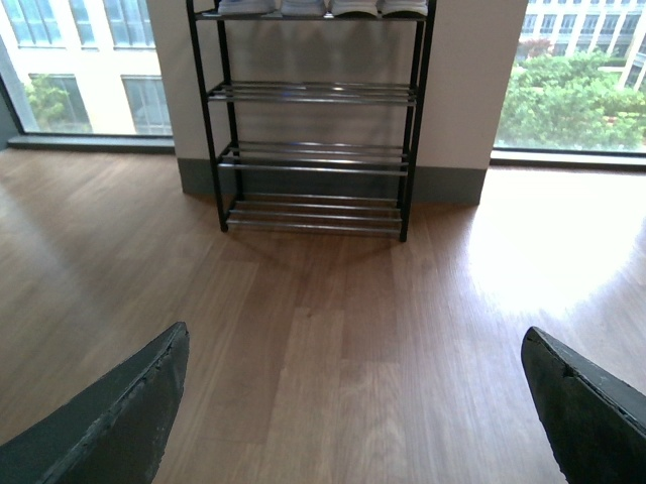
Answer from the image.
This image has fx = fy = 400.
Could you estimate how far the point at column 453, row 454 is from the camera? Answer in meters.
0.59 m
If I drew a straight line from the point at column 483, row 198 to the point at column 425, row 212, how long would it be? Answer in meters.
0.23 m
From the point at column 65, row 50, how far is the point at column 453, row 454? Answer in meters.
1.87 m
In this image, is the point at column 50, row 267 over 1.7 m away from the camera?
no
